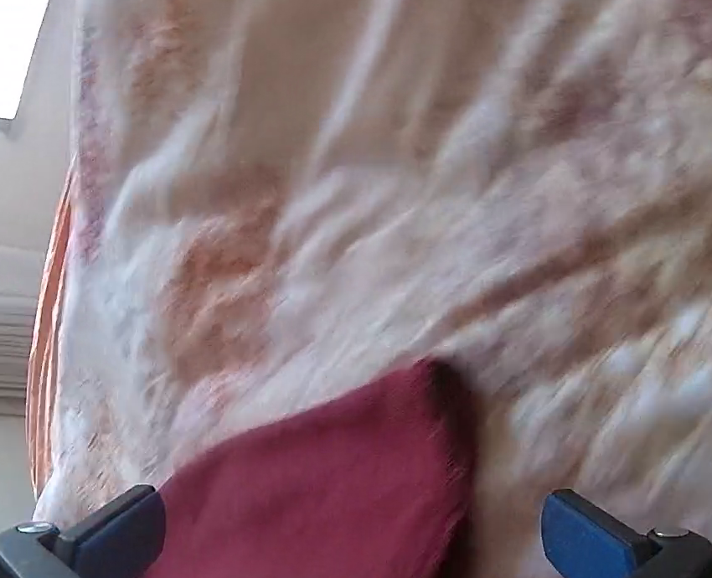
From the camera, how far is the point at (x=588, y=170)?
Around 12.8 centimeters.
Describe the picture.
A dark red cloth lies on wrinkled bedding patterned in white, peach and brown, with two blue and black gripper fingers at the bottom edge.
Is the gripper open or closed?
Open
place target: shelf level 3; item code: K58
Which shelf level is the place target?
Level 3
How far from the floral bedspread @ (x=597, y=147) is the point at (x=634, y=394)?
It's about 5.3 centimeters.
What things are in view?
Patterned bedding, dark red cloth, gripper fingers
